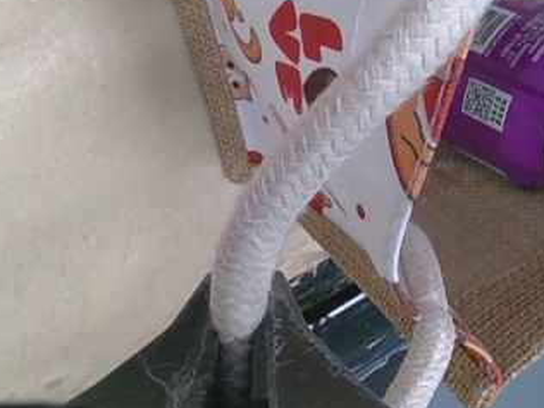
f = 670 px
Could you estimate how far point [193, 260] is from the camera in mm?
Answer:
315 millimetres.
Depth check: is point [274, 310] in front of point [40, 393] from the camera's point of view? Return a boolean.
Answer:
True
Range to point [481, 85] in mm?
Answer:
229 millimetres.
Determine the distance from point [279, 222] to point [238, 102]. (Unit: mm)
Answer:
177 millimetres.
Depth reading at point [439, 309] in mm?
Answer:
167 millimetres.
